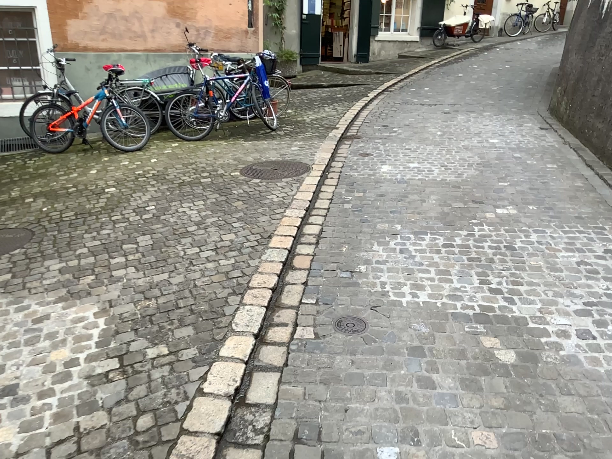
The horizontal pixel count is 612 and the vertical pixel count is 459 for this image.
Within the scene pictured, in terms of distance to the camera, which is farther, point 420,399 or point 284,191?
point 284,191

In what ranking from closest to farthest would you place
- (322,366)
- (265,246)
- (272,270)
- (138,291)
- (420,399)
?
(420,399), (322,366), (138,291), (272,270), (265,246)

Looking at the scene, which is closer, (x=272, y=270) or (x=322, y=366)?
(x=322, y=366)

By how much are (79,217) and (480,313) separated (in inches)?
130

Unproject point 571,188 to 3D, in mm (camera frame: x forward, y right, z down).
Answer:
(4621, 2458, -372)

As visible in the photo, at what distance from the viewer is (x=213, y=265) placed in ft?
10.7

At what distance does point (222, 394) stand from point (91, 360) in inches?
27.8

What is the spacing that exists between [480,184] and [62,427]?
159 inches

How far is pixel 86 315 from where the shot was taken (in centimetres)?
276

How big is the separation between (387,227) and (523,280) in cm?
112

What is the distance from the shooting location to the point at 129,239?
379cm

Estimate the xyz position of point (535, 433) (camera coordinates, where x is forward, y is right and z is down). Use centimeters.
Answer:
(196, 90, 78)

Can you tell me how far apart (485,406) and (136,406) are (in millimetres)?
1422

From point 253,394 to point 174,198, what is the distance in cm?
278

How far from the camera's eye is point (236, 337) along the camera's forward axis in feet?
8.23

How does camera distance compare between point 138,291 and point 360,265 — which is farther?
point 360,265

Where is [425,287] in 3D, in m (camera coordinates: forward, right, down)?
(3.01, 0.74, 0.34)

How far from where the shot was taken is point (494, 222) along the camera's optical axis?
12.8 ft

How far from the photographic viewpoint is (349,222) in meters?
3.99

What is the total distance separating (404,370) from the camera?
2.30 metres

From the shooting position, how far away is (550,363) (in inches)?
91.8

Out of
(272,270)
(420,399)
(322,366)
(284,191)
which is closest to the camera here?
(420,399)

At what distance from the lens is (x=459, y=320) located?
2.66 metres
